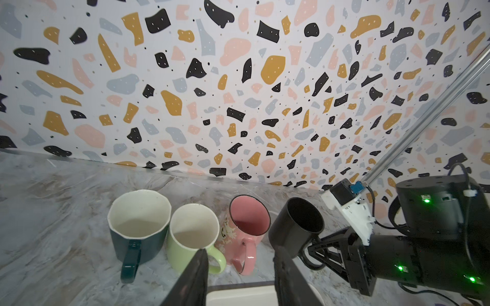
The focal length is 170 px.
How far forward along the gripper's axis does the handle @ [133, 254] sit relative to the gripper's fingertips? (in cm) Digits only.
9.4
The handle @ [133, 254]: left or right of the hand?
left
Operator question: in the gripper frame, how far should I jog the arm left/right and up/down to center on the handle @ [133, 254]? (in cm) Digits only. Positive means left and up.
[14.3, -12.0]
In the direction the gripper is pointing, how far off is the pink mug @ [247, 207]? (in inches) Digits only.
9.0
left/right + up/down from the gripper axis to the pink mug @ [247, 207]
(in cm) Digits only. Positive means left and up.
[-1.6, -16.4]
